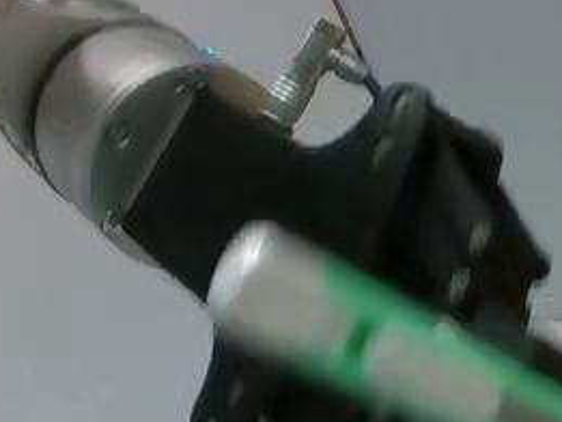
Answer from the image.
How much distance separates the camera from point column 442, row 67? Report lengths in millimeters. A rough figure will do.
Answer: 933 millimeters
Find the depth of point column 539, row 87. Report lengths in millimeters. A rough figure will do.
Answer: 847 millimeters
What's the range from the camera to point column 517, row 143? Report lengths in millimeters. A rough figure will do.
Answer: 891 millimeters
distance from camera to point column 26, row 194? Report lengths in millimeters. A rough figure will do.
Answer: 927 millimeters
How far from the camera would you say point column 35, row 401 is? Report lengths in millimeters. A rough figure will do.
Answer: 920 millimeters
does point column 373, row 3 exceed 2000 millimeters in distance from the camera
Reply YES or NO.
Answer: NO
